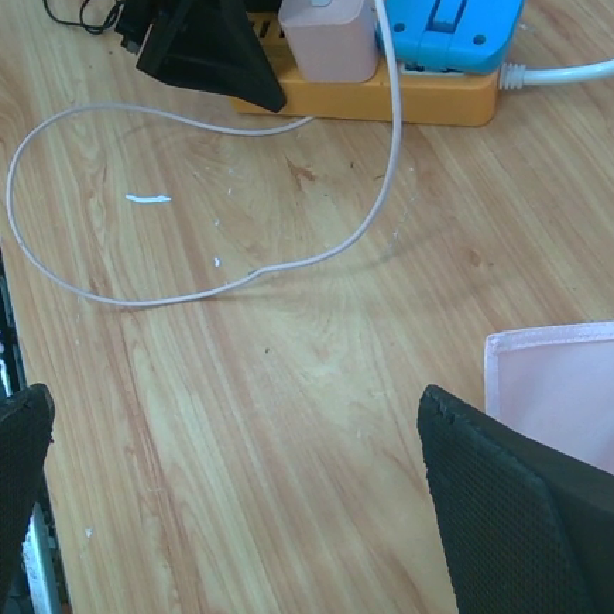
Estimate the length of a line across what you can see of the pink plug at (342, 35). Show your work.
Actual span ≈ 4.5 cm
Edge pixels: (285, 35), (376, 35)
Apparent span = 376 − 285 = 91 px
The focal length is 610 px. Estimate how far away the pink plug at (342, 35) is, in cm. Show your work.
Depth = focal length × actual span ÷ apparent span = 610 × 4.5 ÷ 91 = 30.2 cm
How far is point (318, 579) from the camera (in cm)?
27.7
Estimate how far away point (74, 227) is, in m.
0.398
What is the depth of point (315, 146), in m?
0.358
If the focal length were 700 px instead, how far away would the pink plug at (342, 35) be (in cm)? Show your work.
Depth = focal length × actual span ÷ apparent span = 700 × 4.5 ÷ 91 = 34.6 cm
